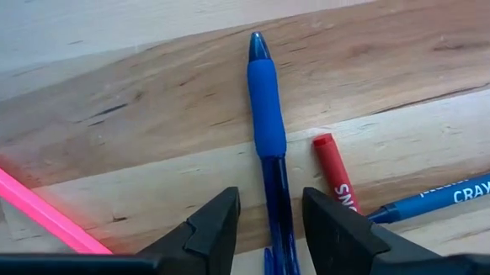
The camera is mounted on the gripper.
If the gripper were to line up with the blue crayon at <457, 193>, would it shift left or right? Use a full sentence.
The lateral correction needed for the blue crayon at <457, 193> is to the right.
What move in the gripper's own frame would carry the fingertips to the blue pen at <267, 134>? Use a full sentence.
To touch the blue pen at <267, 134>, the robot must shift its gripper 3 mm left, 28 mm up and 0 mm back.
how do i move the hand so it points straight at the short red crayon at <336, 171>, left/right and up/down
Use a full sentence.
The alignment correction needed for the short red crayon at <336, 171> in the end effector's frame is 24 mm right and 13 mm up.
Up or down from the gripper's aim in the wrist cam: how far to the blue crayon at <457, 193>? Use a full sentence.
Seen from the wrist camera, the blue crayon at <457, 193> sits off the gripper axis vertically, at 4 mm up.
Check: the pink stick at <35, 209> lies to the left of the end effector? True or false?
true
